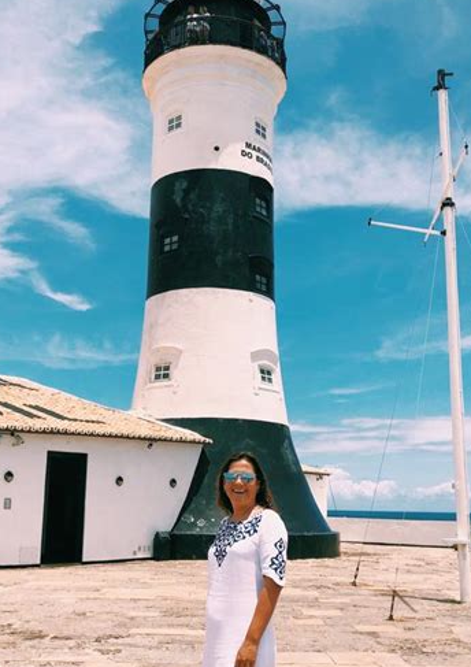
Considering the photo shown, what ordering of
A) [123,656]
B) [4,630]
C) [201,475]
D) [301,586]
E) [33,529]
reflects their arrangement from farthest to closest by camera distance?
[201,475], [33,529], [301,586], [4,630], [123,656]

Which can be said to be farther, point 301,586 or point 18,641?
point 301,586

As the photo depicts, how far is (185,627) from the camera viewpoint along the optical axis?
8.68 m

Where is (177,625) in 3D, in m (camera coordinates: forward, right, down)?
(8.85, -0.77, 3.84)

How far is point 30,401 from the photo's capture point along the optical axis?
1952 centimetres

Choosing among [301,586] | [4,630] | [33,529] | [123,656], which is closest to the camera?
[123,656]

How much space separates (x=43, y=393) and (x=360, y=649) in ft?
52.1

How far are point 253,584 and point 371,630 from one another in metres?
6.32

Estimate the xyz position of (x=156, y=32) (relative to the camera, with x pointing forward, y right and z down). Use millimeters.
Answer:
(23262, -2650, -10145)

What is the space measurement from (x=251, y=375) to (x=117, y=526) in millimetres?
5863

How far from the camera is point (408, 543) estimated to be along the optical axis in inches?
1119

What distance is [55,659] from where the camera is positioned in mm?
6884

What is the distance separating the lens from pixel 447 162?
13.6 meters

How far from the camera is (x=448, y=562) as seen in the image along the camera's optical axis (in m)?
20.6

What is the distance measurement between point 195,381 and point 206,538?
15.3ft

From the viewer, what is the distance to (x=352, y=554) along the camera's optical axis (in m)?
22.4

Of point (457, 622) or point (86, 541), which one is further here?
point (86, 541)

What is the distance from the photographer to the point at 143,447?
61.0 ft

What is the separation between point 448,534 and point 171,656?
22633mm

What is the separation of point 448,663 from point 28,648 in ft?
14.9

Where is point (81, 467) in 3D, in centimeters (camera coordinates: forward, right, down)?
(1761, -400, 349)

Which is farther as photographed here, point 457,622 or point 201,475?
point 201,475

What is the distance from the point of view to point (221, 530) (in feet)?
11.8
